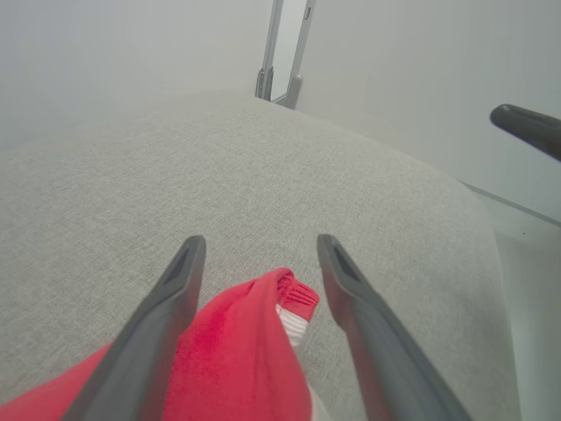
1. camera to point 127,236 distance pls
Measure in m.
0.19 metres from the camera.
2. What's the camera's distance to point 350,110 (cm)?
Maybe 109 centimetres.
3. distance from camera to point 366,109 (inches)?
About 42 inches from the camera.
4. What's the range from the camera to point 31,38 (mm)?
Roughly 459 millimetres from the viewpoint.
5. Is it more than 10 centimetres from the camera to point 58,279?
yes
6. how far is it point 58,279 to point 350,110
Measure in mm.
I'd say 1090 millimetres.
